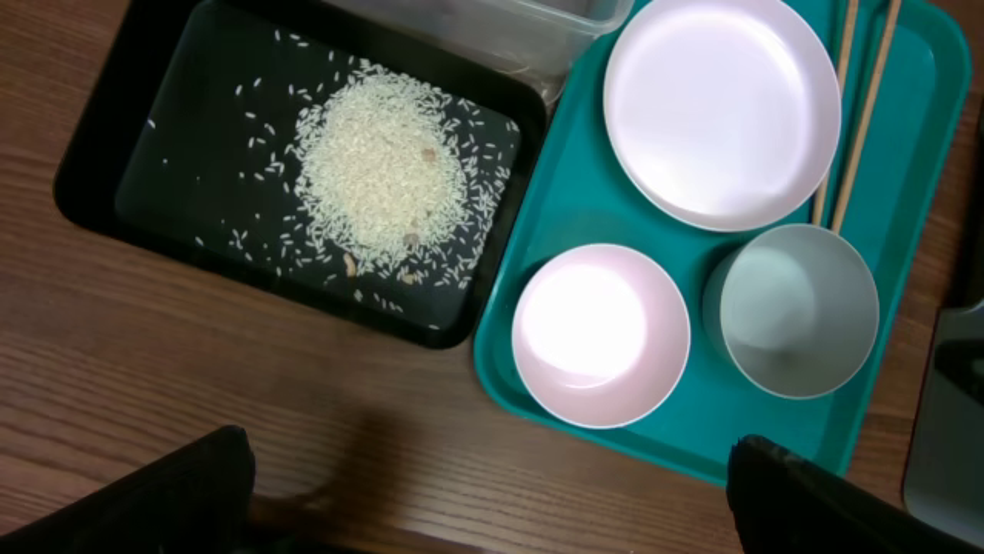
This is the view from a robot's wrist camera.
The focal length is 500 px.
(1) the black tray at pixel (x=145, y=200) less than 200 millimetres from the end effector fingertips
Solution: no
(2) Which way must you shift to be aligned with the pink bowl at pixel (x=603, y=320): left or right?
Solution: right
(3) Please report the distance between the lens and the pink bowl. In millimeters, please. Digits only.
Solution: 366
